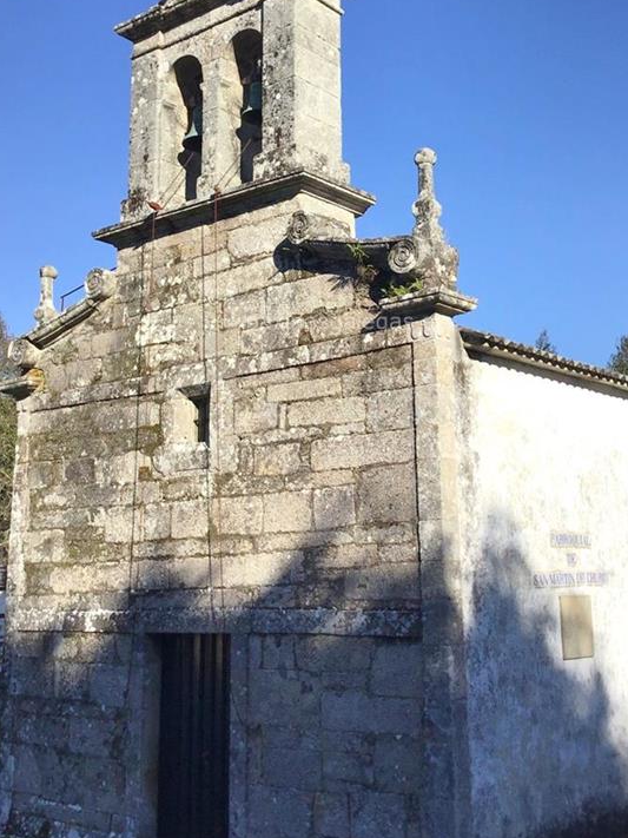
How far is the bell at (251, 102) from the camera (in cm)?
968.0
